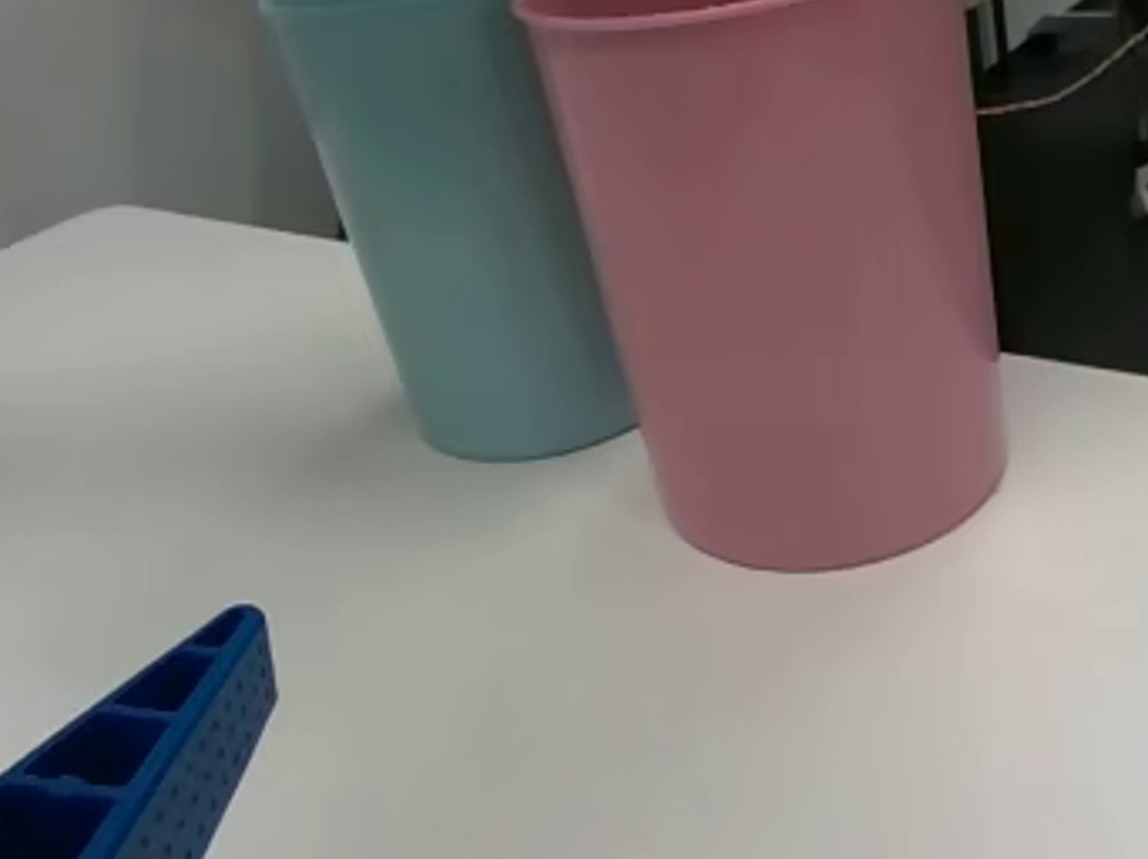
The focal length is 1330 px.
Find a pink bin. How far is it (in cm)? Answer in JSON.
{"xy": [783, 229], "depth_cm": 42.8}
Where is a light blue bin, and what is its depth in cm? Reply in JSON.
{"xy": [454, 182], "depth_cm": 53.0}
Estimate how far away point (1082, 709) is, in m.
0.397
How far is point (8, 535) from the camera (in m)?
0.597
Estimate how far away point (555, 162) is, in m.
0.538
